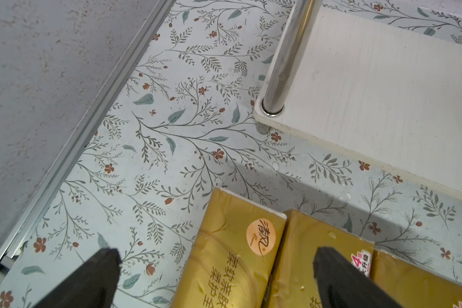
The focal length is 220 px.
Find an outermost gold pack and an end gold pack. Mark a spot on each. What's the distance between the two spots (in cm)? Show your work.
Outermost gold pack: pixel (223, 283), depth ≈ 20.0 cm
End gold pack: pixel (432, 298), depth ≈ 19.3 cm
Difference across the image ≈ 18.7 cm
Depth difference = 20.0 - 19.3 = 0.7 cm
Distance = sqrt(difference across the image^2 + depth difference^2) = sqrt(18.7^2 + 0.7^2) = 18.7 cm
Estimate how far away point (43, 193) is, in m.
0.332
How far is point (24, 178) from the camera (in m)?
0.325
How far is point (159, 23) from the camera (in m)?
0.424
